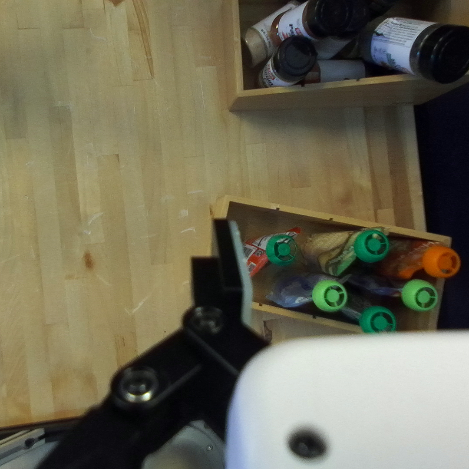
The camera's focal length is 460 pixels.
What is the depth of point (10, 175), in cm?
58.3
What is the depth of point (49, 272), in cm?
58.5
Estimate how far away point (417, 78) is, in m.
0.51
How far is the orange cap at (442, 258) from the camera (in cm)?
44.6
